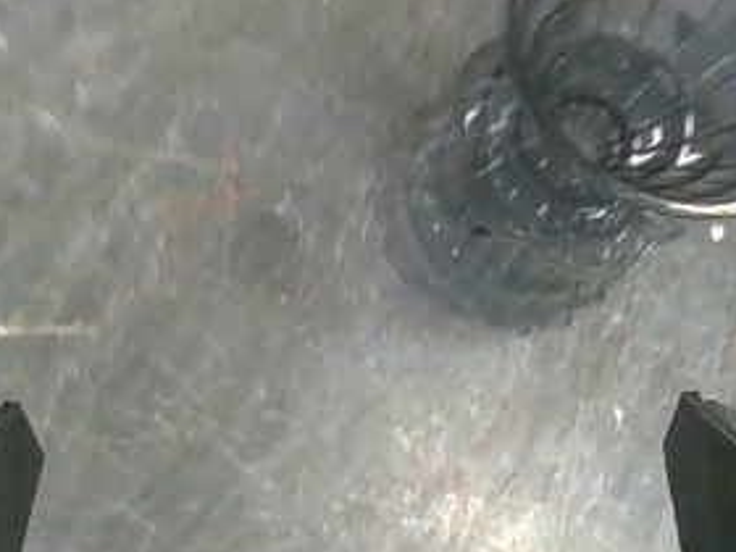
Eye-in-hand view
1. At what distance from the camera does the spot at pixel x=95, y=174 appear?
About 45.9 cm.
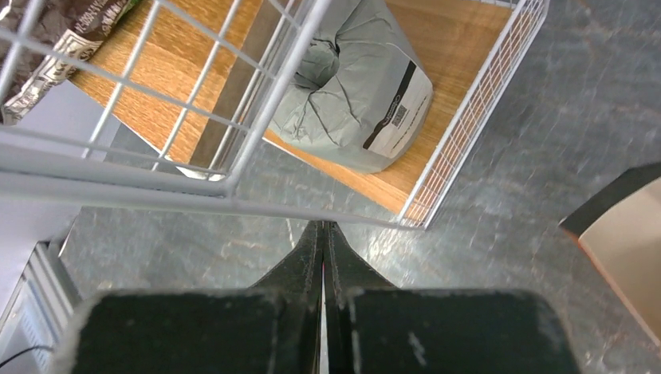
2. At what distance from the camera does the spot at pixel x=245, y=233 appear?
About 39.2 cm.
